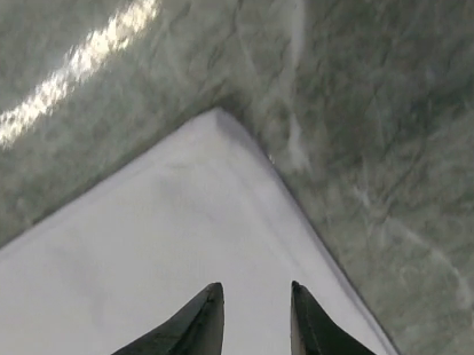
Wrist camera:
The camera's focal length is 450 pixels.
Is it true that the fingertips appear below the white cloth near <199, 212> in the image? Yes.
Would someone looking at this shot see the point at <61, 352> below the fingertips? Yes.
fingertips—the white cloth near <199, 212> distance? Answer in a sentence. The distance from the fingertips to the white cloth near <199, 212> is 52 mm.
